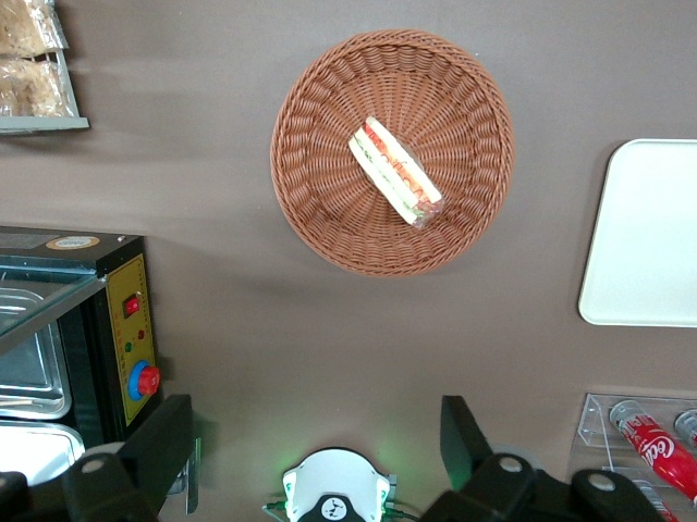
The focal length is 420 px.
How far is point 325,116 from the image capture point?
1.763 feet

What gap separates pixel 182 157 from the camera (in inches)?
22.43

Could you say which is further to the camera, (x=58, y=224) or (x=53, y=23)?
(x=58, y=224)

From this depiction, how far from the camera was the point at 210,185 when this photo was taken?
582mm

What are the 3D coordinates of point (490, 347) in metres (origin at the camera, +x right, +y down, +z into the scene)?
(0.215, 0.125, 0.653)

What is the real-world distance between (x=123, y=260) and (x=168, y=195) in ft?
0.35

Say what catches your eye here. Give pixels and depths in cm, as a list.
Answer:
- black machine [121,326]: 55.5 cm
- sandwich [394,172]: 47.9 cm
- round reddish-brown basket [315,207]: 57.1 cm
- cream tray [652,234]: 58.5 cm

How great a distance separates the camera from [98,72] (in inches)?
21.15

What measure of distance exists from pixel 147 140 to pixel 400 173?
1.135ft

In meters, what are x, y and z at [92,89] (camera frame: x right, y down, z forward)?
(-0.337, -0.230, 0.544)

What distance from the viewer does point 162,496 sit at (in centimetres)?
12.5

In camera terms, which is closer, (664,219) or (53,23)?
(53,23)

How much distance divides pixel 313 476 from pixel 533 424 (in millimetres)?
373

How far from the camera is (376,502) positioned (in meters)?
0.67

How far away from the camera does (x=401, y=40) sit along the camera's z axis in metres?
0.47

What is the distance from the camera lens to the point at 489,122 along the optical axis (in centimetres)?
50.5

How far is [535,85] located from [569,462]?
614 mm

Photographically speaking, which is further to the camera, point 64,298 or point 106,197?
point 106,197
